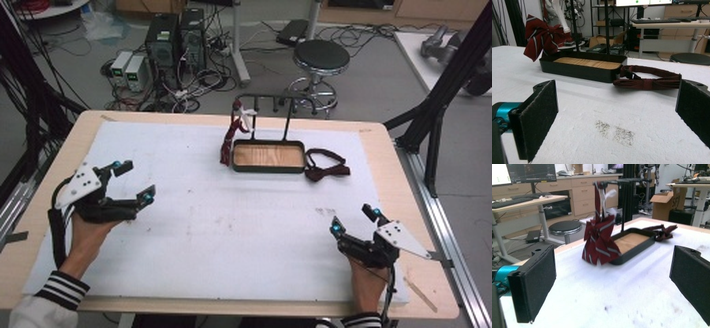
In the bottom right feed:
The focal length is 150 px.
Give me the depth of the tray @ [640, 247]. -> Roughly 41.1 centimetres.
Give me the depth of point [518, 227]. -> Roughly 171.5 centimetres.
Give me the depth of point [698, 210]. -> Roughly 179.6 centimetres.
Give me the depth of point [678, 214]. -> Roughly 204.8 centimetres.
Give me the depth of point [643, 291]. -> Roughly 28.6 centimetres.
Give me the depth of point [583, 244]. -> Roughly 48.2 centimetres.
